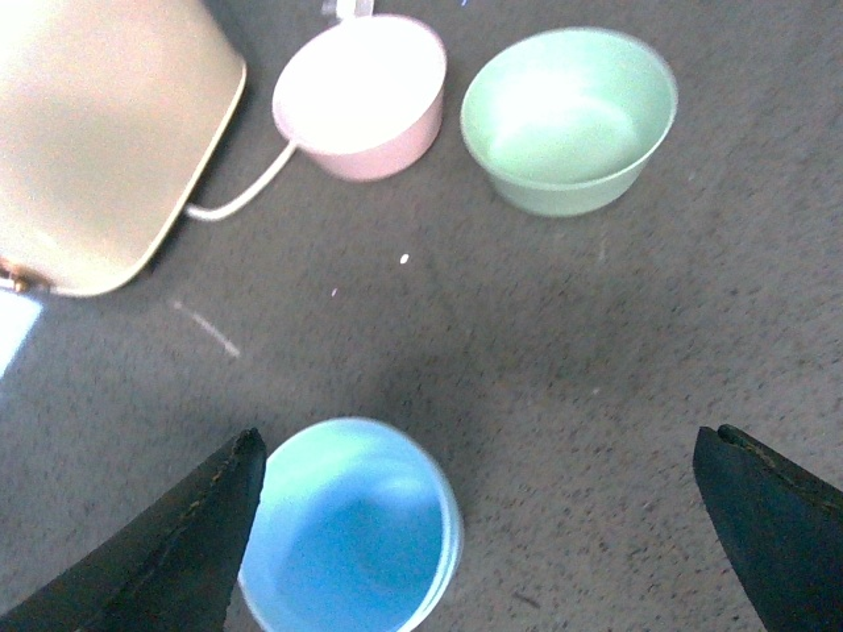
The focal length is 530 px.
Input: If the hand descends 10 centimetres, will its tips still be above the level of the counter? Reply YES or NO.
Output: YES
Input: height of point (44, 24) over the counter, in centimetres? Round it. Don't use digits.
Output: Fourteen centimetres
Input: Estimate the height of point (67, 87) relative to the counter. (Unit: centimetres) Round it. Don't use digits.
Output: Twelve centimetres
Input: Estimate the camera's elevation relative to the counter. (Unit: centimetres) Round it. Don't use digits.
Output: Twenty-eight centimetres
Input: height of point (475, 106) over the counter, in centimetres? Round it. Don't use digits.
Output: Four centimetres
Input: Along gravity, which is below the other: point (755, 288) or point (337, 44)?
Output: Point (755, 288)
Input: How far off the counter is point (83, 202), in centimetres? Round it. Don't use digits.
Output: Seven centimetres
